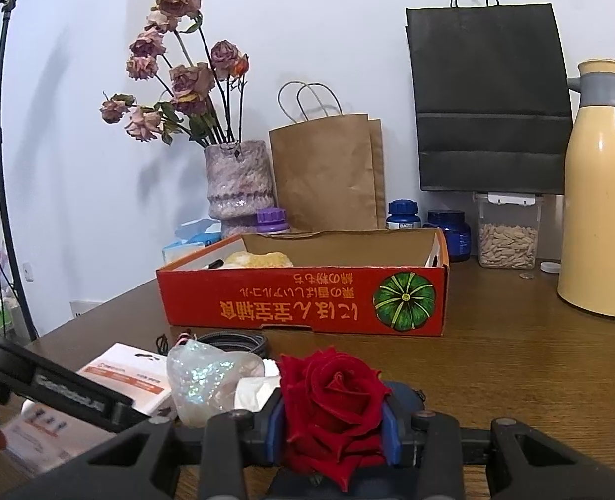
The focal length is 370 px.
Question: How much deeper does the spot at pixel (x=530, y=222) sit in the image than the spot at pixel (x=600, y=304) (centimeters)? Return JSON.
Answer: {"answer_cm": 19.0}

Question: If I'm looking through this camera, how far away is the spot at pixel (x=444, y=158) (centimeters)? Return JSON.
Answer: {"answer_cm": 54.4}

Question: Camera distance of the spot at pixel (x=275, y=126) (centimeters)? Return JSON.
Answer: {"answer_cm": 76.8}

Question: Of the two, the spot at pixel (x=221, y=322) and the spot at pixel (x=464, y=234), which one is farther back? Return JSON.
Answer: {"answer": "spot at pixel (x=464, y=234)"}

